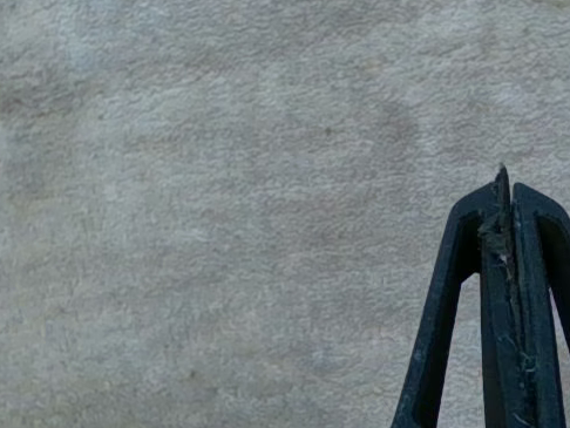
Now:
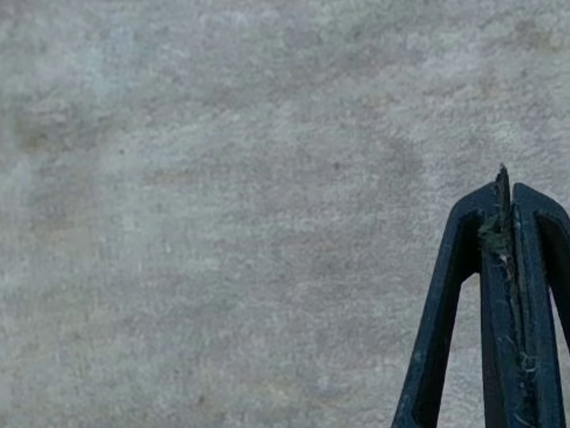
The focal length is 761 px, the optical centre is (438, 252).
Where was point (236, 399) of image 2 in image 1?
[228, 373]
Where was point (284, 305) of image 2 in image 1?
[276, 277]
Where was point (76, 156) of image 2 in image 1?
[53, 122]
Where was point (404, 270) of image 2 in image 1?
[400, 240]
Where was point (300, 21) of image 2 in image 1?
out of view
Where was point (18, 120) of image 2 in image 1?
out of view
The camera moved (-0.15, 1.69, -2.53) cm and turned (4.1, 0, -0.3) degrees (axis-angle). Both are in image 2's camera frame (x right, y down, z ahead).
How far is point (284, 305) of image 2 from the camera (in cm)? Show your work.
In image 1: (276, 277)
Lens distortion: small
Without the rotation = (276, 277) rotated by (-4.1, 0, 0.3) degrees = (275, 331)
Shift in y = 331 - 305 = 26 px
Pixels from centre = 331 - 252 = 79 px
Depth = (focal length · move down - pixels from centre · move ahead) / shift = (761 · 1.69 - 79 · (-2.53)) / 26 = (1286.09 - (-199.87)) / 26 = 1485.96 / 26 = 57.2 cm
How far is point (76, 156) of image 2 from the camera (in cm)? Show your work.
In image 1: (53, 122)
Lens distortion: small
Without the rotation = (53, 122) rotated by (-4.1, 0, 0.3) degrees = (57, 175)
Shift in x = 57 - 76 = -19 px
Pixels from centre = 57 - 438 = -381 px
Depth = (focal length · move right - pixels from centre · move ahead) / shift = (761 · (-0.15) - (-381) · (-2.53)) / (-19) = (-114.15 - 963.93) / (-19) = -1078.08 / (-19) = 56.7 cm
